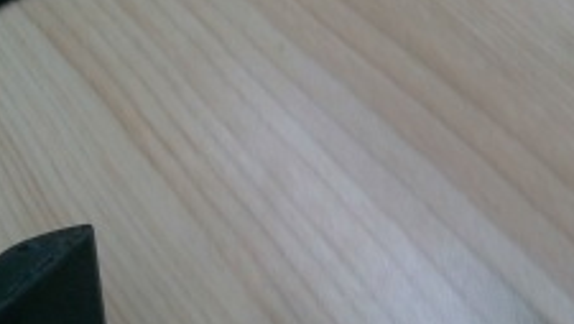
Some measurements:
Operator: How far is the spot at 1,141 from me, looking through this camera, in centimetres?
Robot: 15 centimetres.
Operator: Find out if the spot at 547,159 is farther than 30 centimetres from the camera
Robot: Nope.
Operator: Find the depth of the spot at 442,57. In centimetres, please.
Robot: 15 centimetres.
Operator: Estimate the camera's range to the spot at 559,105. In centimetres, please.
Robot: 14 centimetres.
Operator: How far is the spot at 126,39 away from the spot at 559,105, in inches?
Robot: 5 inches.
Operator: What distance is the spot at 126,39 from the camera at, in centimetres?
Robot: 17 centimetres.
